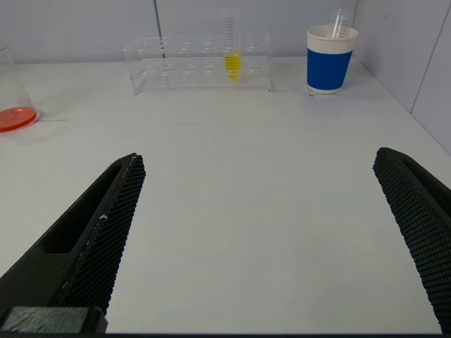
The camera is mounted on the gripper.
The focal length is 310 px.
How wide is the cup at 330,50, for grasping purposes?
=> The cup at 330,50: about 63 millimeters.
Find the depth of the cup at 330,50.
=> The camera is 451 millimeters from the cup at 330,50.
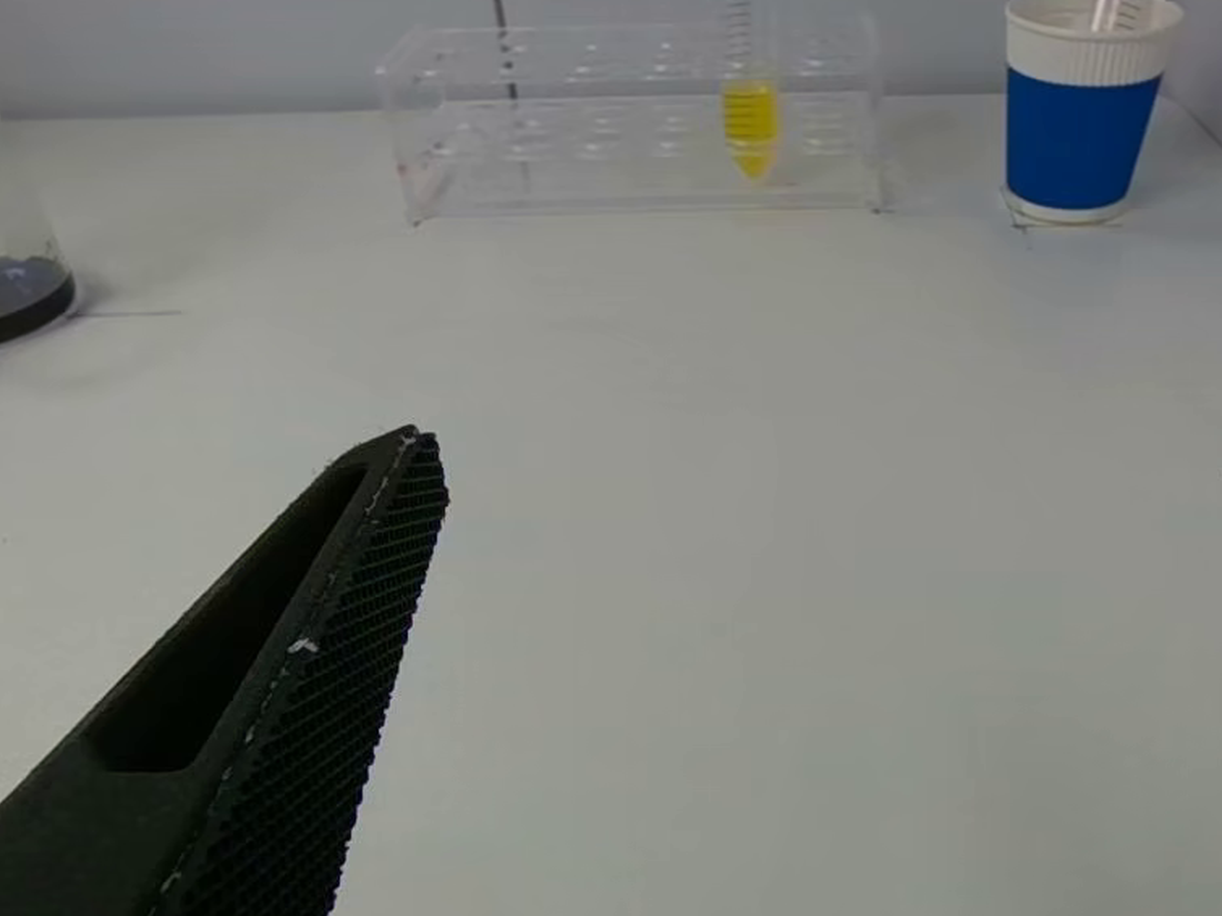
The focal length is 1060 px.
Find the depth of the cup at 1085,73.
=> The camera is 450 millimeters from the cup at 1085,73.
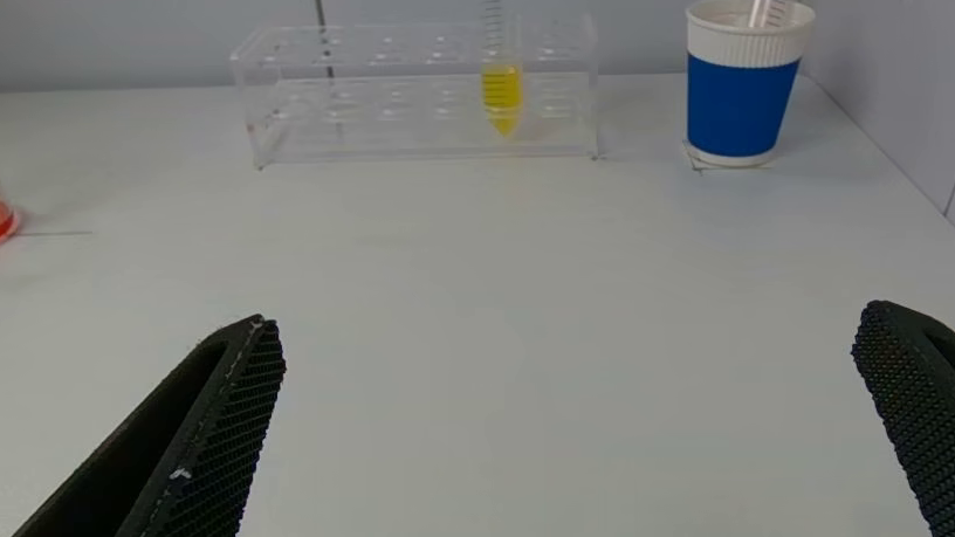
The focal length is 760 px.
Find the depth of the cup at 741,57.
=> The camera is 451 millimeters from the cup at 741,57.
